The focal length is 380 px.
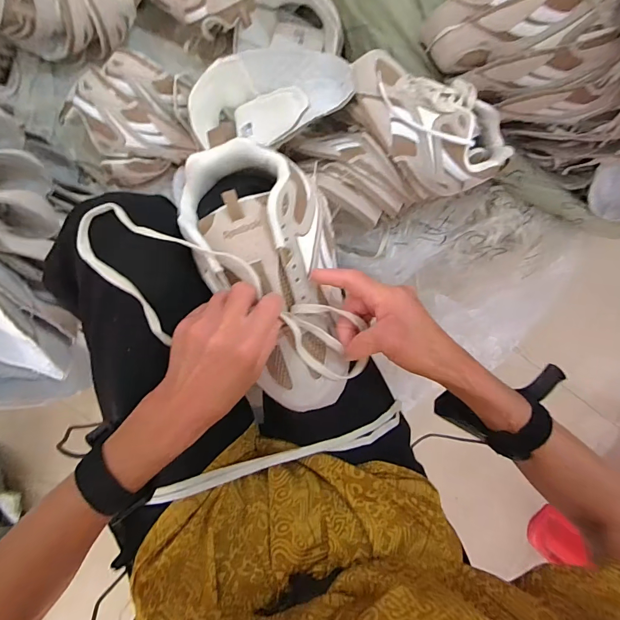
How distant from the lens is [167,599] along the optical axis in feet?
1.135

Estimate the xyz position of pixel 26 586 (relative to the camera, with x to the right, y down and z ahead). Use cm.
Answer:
(-18.3, 17.9, 24.6)

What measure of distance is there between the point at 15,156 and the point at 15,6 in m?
0.216

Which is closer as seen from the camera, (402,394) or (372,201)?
(372,201)

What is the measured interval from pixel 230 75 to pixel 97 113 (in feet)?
0.668

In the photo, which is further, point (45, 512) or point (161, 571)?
point (161, 571)

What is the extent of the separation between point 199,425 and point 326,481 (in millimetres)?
153

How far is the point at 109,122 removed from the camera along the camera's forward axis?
0.571 m

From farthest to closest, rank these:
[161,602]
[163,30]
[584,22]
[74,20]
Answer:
1. [163,30]
2. [74,20]
3. [584,22]
4. [161,602]

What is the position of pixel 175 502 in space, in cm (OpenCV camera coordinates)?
(-13.2, 19.0, 37.4)

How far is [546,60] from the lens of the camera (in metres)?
0.477

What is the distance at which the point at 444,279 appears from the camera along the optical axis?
684mm

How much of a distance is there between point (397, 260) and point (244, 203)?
37.8cm

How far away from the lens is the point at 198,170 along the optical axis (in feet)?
1.096

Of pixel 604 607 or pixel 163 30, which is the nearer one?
pixel 604 607

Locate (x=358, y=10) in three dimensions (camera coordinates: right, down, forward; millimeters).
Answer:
(77, -474, 601)

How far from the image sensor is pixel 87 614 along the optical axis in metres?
0.773

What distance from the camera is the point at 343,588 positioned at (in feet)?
0.974

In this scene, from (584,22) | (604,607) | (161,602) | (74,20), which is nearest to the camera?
(604,607)

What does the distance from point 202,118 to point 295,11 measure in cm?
29.3

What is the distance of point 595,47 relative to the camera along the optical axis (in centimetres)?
46.2

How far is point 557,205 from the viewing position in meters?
0.617

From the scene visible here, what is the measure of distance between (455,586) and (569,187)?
2.019 feet
